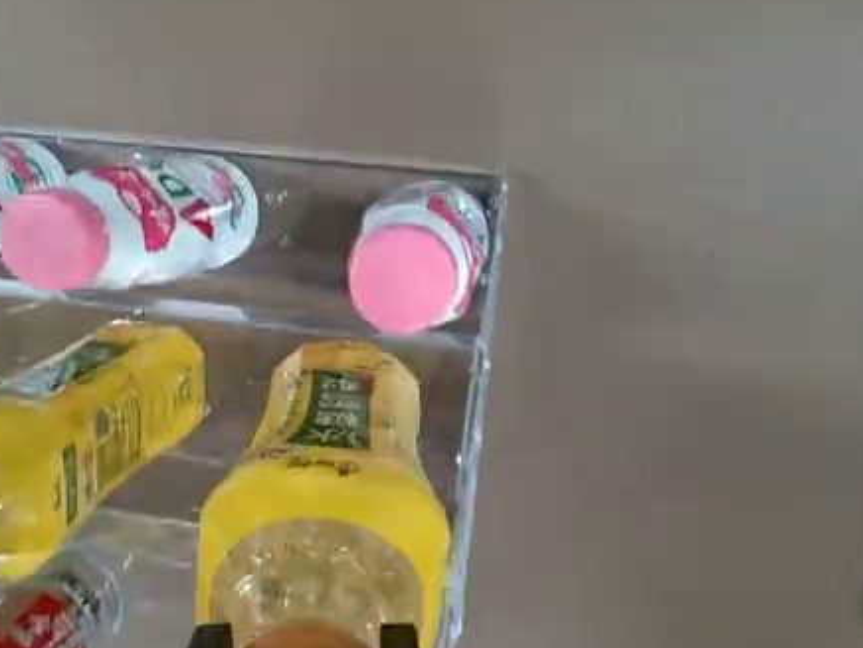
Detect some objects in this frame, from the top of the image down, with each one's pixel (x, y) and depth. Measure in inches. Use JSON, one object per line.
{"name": "white plastic object", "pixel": [141, 220], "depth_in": 13.0}
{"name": "white bottle pink cap", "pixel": [58, 238], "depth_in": 11.7}
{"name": "white bottle pink cap", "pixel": [416, 260], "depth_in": 10.9}

